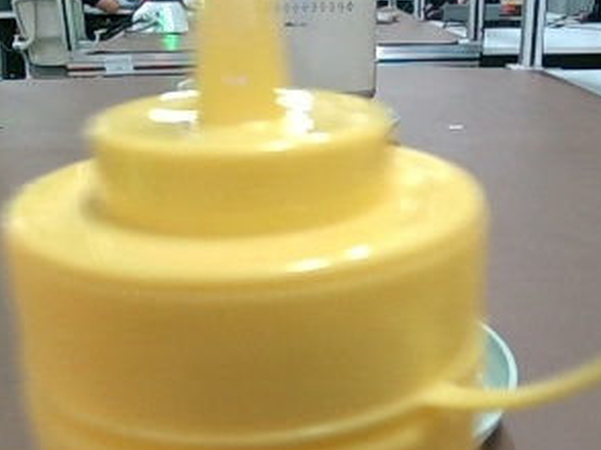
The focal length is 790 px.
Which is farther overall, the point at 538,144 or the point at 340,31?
the point at 340,31

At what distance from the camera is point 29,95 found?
4.894 feet

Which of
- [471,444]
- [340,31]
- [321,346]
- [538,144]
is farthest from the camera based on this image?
[340,31]

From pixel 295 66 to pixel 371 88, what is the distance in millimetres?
122

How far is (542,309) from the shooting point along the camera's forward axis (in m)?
0.473

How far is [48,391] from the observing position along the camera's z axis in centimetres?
8.9

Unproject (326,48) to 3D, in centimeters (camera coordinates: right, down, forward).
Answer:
(3.8, -25.7, 120.1)

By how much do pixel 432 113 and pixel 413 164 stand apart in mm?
1083

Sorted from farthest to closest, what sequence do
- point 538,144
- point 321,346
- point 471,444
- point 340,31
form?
point 340,31
point 538,144
point 471,444
point 321,346

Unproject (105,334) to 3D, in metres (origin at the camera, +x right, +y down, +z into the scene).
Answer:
(-0.020, 0.011, 0.080)

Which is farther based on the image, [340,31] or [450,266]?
[340,31]

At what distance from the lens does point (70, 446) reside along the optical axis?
0.289 feet

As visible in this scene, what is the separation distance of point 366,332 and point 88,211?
0.115 ft

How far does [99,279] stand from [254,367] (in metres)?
0.018

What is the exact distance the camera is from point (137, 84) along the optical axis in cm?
156.9

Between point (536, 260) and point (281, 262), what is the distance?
511mm

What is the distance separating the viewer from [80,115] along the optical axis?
1.238 meters

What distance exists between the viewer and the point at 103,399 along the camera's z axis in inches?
3.25

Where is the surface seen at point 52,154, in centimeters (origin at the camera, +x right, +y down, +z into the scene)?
(-29.6, -8.2, 96.8)

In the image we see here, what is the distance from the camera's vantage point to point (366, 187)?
8.7 centimetres

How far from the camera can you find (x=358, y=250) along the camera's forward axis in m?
0.079
